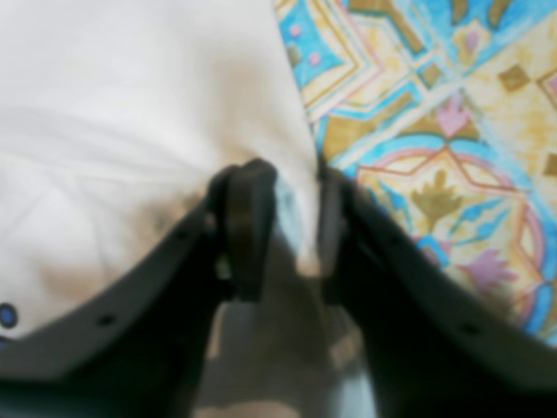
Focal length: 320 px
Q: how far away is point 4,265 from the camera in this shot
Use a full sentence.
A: The distance from the camera to point 4,265 is 12.1 cm.
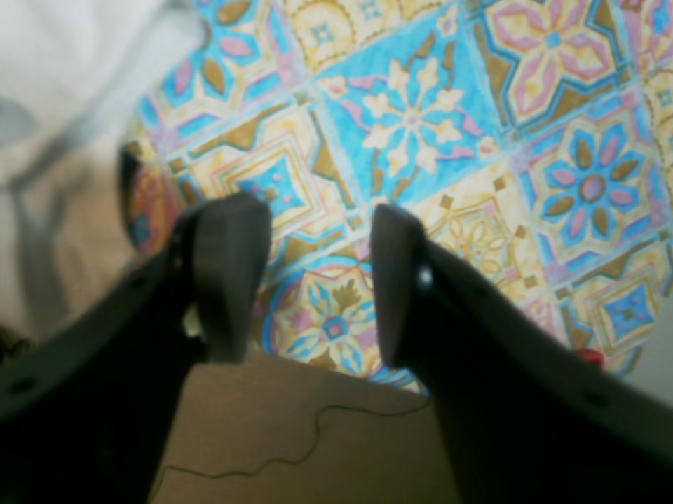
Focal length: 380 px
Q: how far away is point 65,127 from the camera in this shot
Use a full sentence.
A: The distance from the camera to point 65,127 is 18.5 cm.
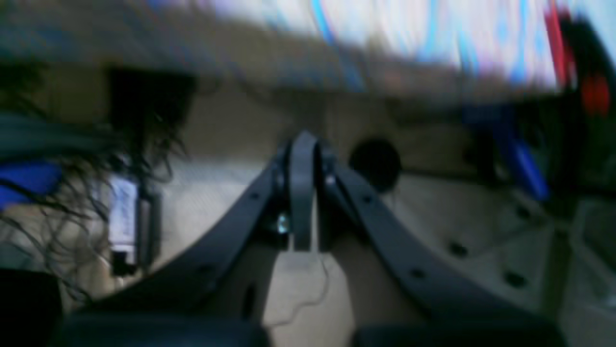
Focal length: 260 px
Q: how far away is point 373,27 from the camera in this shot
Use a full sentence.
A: The distance from the camera to point 373,27 is 17.1 cm.
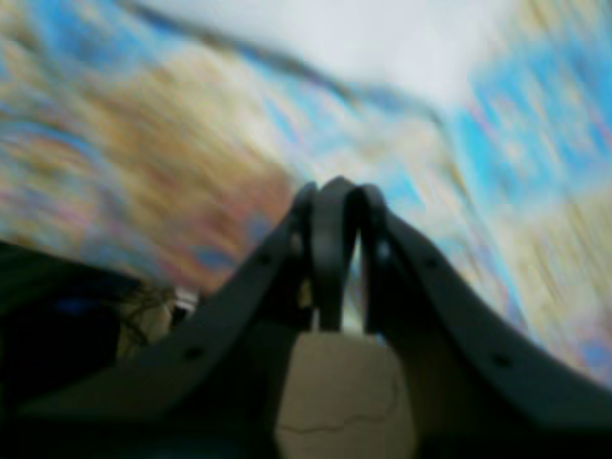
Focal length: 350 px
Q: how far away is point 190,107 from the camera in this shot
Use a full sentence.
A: The distance from the camera to point 190,107 is 19.7 cm.
